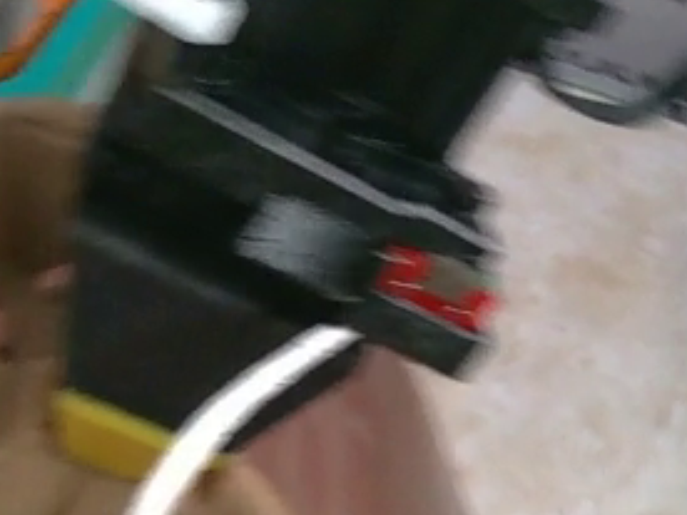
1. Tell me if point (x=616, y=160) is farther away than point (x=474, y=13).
yes
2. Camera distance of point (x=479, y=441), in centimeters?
51.2 centimeters
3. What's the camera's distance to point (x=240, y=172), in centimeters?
13.7 centimeters
